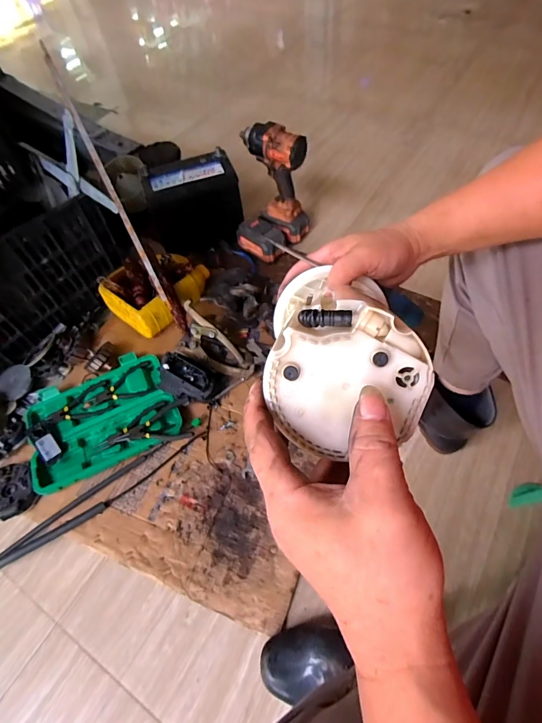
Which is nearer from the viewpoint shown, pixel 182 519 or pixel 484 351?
pixel 484 351

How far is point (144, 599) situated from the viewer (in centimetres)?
66.0

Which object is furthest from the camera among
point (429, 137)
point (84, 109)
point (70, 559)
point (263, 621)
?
point (84, 109)

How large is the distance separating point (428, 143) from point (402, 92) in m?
0.380

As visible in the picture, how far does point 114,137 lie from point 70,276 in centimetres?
67.6

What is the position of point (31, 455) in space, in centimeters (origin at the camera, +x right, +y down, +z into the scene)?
(-50.7, 19.9, 80.4)

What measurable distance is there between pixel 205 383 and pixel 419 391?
1.971ft

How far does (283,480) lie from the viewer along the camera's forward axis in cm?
19.3

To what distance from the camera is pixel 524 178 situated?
33.1cm

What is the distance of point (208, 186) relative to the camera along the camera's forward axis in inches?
37.78

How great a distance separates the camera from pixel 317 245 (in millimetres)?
1059

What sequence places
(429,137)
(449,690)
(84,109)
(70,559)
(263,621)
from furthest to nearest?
1. (84,109)
2. (429,137)
3. (70,559)
4. (263,621)
5. (449,690)

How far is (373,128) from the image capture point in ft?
4.582

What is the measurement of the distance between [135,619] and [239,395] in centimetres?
43.7

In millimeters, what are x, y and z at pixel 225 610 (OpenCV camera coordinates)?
(-73, 405, 616)

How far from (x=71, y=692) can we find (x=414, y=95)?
6.793 feet

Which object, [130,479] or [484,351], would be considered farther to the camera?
[130,479]

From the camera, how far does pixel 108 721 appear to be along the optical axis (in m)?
0.578

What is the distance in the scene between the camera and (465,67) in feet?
5.446

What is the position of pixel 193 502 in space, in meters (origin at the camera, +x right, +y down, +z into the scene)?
(-0.148, 0.267, 0.720)

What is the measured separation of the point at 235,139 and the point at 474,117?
37.25 inches

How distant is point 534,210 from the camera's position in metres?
0.332

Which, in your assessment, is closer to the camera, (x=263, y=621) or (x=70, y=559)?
(x=263, y=621)
